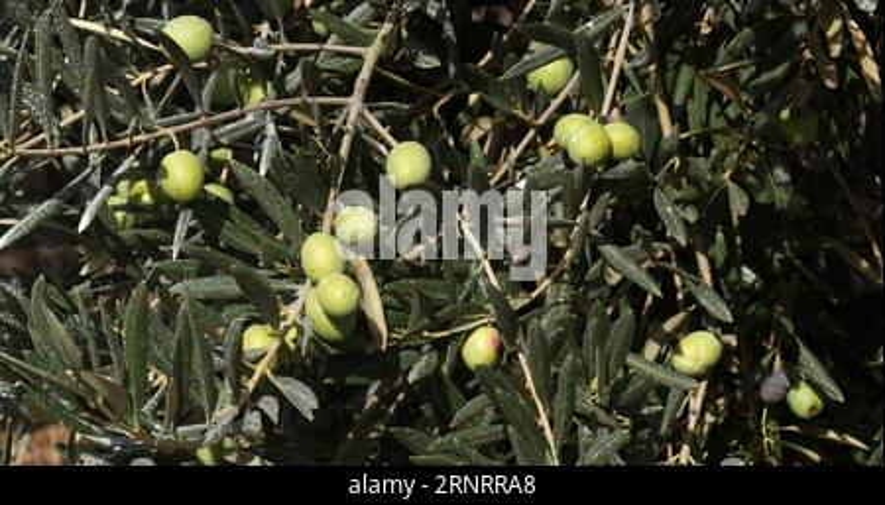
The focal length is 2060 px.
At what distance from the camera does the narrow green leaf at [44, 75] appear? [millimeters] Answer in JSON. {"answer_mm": 886}
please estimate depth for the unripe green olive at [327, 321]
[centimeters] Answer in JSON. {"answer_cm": 85.9}
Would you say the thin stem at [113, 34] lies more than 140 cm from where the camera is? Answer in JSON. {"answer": false}
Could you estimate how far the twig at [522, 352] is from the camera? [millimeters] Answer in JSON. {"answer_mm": 912}
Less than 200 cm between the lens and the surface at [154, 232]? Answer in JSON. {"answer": true}
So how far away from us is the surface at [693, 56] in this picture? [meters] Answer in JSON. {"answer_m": 1.004}
